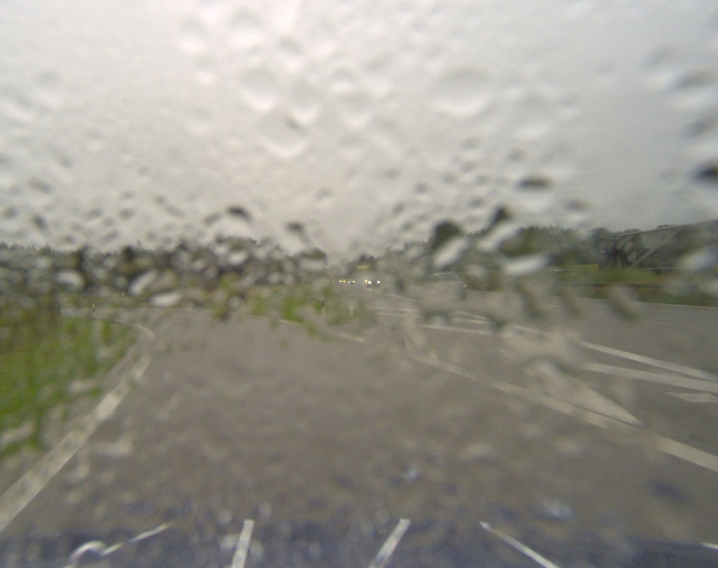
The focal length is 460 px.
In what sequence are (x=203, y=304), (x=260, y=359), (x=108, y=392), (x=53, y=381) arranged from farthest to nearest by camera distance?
(x=203, y=304) → (x=260, y=359) → (x=53, y=381) → (x=108, y=392)

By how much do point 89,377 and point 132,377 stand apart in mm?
785

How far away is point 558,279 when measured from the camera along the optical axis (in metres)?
32.3

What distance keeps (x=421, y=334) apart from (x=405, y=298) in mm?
20547

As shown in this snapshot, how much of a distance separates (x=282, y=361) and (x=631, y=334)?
8.33m

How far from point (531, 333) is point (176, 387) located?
922 centimetres

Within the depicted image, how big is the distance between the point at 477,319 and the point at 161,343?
10.6 metres

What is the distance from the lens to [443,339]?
1209cm

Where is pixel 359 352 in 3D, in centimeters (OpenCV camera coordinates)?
(-13, 150, 1032)

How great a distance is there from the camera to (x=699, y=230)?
32.6 m

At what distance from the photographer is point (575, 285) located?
95.2 ft

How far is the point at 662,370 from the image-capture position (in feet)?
27.5

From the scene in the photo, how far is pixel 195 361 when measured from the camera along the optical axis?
9702 mm

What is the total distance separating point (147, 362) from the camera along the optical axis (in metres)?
9.53

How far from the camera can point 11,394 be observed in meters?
6.95

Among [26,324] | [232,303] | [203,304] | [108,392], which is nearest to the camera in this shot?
[108,392]

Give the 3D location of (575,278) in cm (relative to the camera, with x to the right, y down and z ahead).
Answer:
(1184, -27, 3059)

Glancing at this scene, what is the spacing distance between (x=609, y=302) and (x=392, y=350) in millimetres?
17261

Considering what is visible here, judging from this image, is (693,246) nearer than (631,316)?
No

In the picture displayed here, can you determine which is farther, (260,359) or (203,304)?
(203,304)

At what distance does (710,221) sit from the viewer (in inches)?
1253

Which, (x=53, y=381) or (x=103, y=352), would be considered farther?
(x=103, y=352)

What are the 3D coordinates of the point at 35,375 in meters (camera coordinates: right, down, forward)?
(-6.76, 1.93, 8.31)
